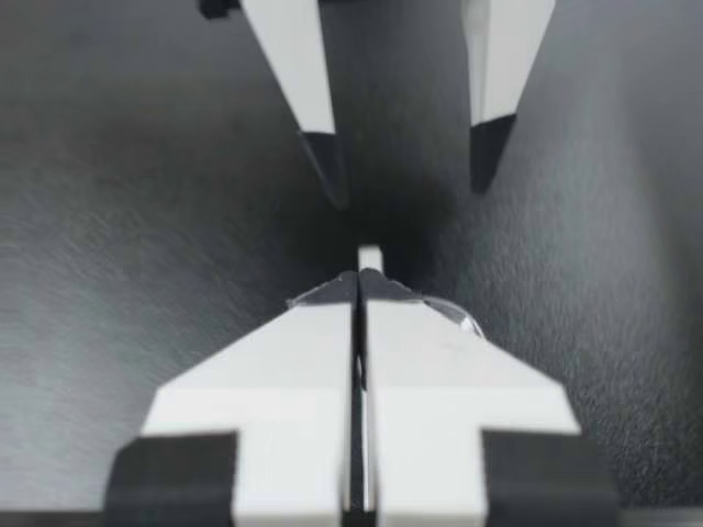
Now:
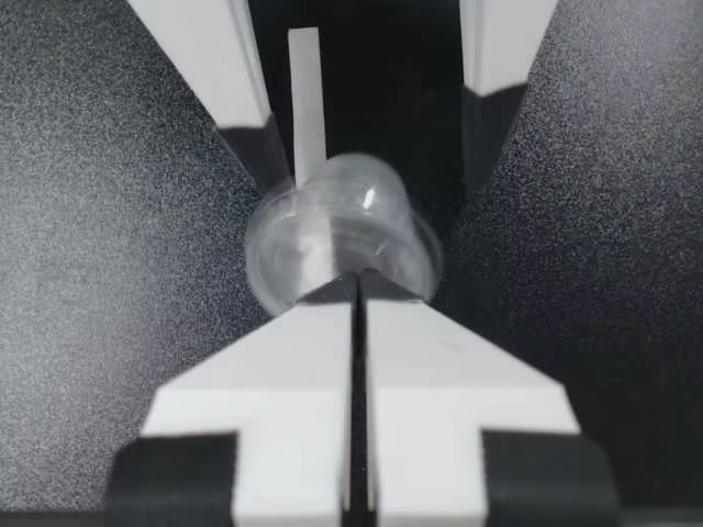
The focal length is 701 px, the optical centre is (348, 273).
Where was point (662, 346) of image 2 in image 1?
[631, 467]
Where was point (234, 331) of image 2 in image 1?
hidden
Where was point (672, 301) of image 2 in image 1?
[636, 435]
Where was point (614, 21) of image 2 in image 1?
[585, 244]
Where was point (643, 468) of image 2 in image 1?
out of view
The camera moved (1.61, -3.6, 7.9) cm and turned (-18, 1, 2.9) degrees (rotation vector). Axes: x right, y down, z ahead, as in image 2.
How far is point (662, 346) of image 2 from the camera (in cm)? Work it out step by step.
Same point in image 1: (631, 467)
Lens distortion: small
With the camera's turn undone = (631, 467) rotated by (18, -1, -2.9) degrees = (612, 228)
Disparity in y = 228 - 346 = -118 px
Pixels from centre = 228 - 273 = -45 px
Depth = (focal length * move down - pixels from centre * move ahead) / disparity = (701 * (-3.6) - (-45) * 7.9) / (-118) = (-2523.6 - (-355.5)) / (-118) = -2168.1 / (-118) = 18.4 cm
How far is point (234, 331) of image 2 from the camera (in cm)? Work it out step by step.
Same point in image 1: hidden, so can't triangulate
Depth by eye ≈ 19.0 cm
